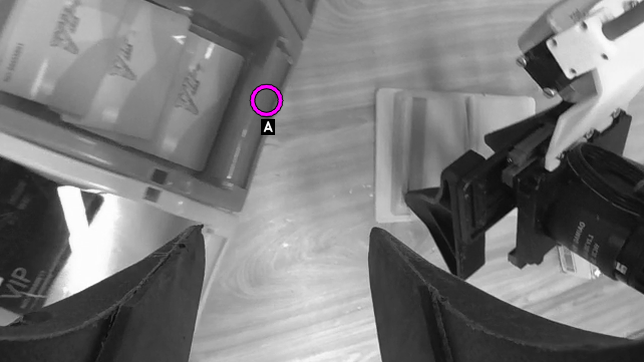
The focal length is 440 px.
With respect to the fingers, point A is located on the left.
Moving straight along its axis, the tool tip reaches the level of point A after thirteen centimetres.
